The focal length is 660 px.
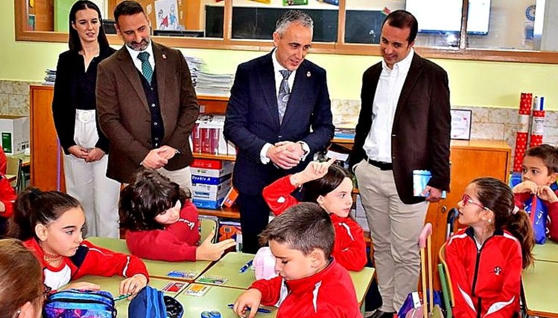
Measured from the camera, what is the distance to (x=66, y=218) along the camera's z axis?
100 inches

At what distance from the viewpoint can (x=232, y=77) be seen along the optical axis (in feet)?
15.1

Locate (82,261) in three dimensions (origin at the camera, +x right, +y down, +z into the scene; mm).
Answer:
(-764, 401, 2560)

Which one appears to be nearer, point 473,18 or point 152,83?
point 152,83

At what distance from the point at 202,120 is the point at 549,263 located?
250 centimetres

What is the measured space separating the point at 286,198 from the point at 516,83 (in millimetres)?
2266

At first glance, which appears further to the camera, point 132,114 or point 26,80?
point 26,80

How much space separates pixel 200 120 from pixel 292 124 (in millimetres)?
1419

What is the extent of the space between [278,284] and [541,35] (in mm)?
3121

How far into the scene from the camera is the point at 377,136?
3514mm

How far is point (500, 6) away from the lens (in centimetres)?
481

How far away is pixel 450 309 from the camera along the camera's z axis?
8.73ft

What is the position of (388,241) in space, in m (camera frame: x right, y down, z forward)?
(0.61, 0.46, 3.66)

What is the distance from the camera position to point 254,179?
3.35 metres

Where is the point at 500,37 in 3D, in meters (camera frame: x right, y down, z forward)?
(1.60, -0.88, 4.74)

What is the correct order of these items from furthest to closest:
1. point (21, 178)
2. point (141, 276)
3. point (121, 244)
1. point (21, 178)
2. point (121, 244)
3. point (141, 276)

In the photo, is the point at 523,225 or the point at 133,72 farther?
the point at 133,72

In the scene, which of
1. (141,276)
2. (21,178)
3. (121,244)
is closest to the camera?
(141,276)

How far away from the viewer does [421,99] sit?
3.36 meters

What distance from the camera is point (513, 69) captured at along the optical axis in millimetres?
4454

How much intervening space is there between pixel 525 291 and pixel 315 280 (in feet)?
3.18

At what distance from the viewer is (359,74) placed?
15.3 ft

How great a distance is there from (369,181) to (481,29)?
1.92m
